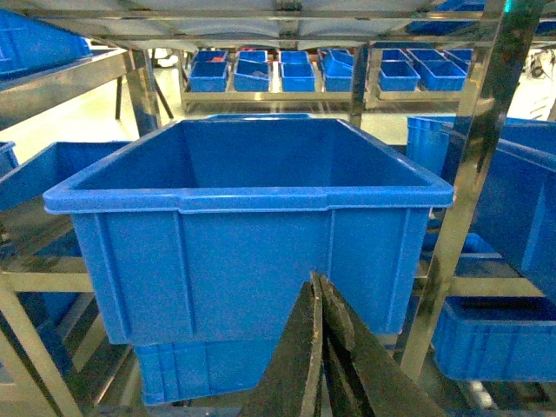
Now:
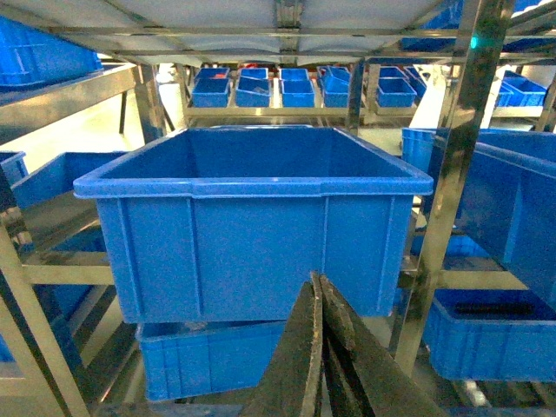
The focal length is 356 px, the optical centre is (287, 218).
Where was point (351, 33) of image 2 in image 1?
[356, 16]
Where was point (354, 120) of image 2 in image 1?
[357, 106]
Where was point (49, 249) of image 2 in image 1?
[32, 254]
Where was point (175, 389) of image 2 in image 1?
[172, 392]
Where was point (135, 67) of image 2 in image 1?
[126, 52]
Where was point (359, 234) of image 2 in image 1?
[368, 250]
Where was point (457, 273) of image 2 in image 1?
[470, 279]
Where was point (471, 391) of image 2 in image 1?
[477, 392]
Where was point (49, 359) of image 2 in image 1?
[38, 366]
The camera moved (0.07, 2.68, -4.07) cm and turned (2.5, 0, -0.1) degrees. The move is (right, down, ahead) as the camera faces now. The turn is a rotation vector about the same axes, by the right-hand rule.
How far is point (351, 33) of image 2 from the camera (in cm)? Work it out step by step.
Match in image 1: (356, 16)
Lens distortion: small
With the camera's turn undone = (356, 16) rotated by (-2.5, 0, 0.1) degrees = (355, 36)
Parallax in x = 355 − 351 = 4 px, too small to triangulate
Estimated depth ≈ 59.7 cm
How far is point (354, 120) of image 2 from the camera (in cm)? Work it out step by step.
Match in image 1: (357, 106)
Lens distortion: small
With the camera's turn undone = (357, 106) rotated by (-2.5, 0, 0.1) degrees = (356, 123)
Parallax in y = 123 − 120 = 3 px, too small to triangulate
Estimated depth ≈ 110.9 cm
